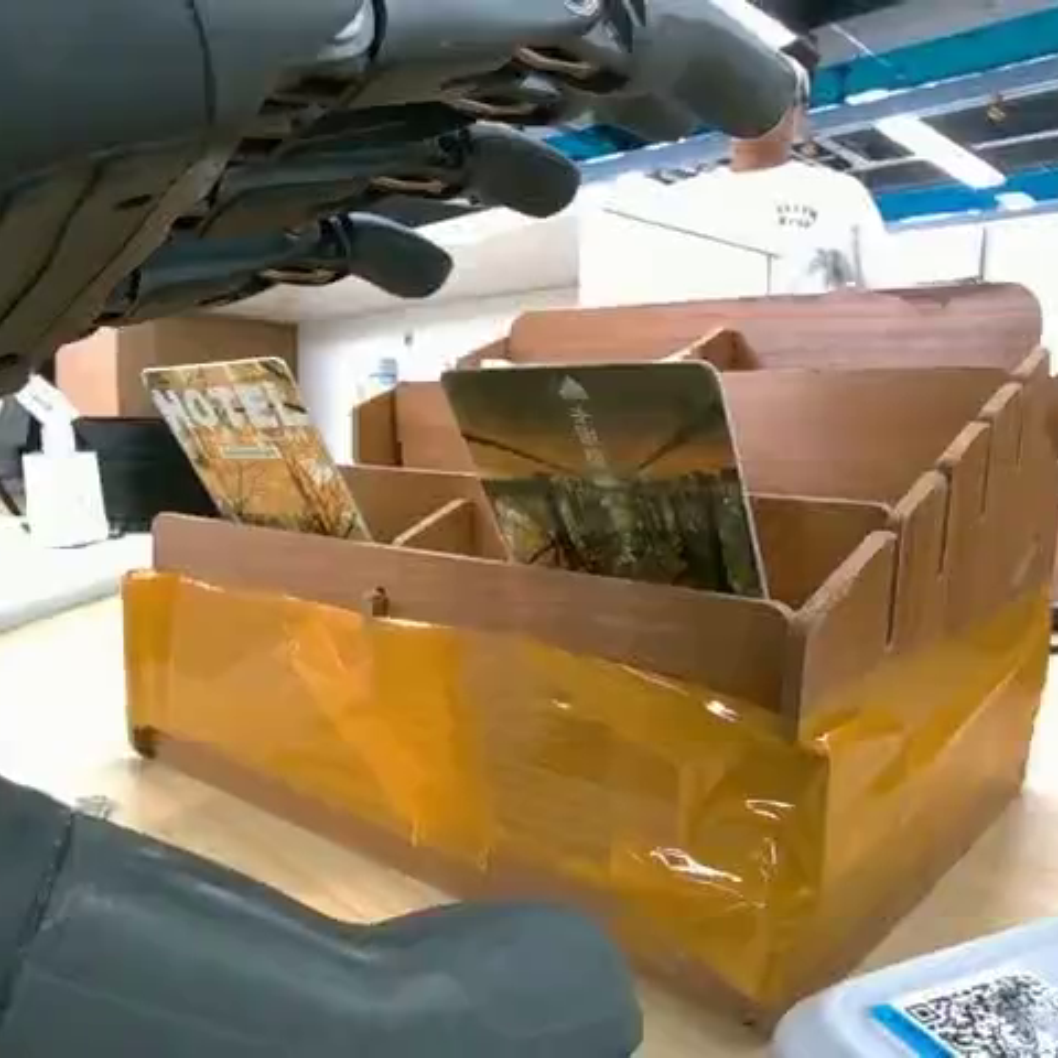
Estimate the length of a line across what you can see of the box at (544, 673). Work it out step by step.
Physical size ≈ 23.9 cm
Endpoints: (131, 697), (1047, 645)
Apparent size = sqrt((1047 - 131)^2 + (697 - 645)^2) = 917 px
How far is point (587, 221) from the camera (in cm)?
56.8
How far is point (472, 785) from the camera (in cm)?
18.5
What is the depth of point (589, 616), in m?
0.163
